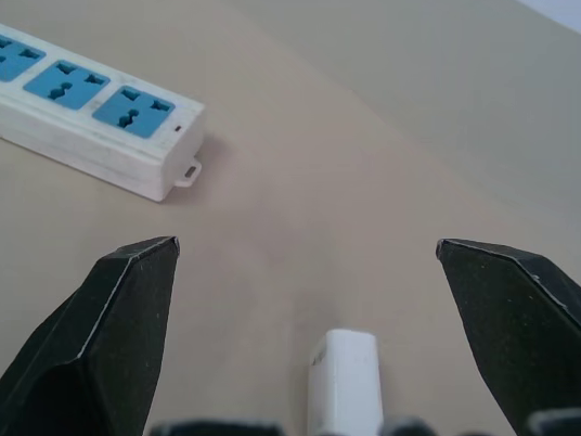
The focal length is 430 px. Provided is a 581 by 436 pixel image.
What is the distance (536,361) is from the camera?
0.070 metres

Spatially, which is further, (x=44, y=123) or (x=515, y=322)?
(x=44, y=123)

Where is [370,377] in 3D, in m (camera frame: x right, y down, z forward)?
(0.032, 0.064, 0.172)

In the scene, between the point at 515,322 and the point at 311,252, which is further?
the point at 311,252

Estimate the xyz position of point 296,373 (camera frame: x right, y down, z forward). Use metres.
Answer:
(0.003, 0.069, 0.190)

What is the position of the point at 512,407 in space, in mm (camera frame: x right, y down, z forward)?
(39, 33, 76)

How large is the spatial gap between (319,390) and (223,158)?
147 mm

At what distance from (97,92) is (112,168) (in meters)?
0.042

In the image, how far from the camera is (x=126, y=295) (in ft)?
0.228

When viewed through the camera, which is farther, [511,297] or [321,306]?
[321,306]

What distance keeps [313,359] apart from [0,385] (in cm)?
14.9

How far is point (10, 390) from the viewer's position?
0.055 meters

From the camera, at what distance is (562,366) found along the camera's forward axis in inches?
2.57

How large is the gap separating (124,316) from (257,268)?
0.153 metres

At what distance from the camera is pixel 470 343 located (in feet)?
0.296

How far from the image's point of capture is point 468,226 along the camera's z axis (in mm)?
282

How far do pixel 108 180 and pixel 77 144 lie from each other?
0.024 meters

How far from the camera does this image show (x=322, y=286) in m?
0.222

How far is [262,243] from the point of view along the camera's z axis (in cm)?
23.2

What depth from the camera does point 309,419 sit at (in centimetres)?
17.6
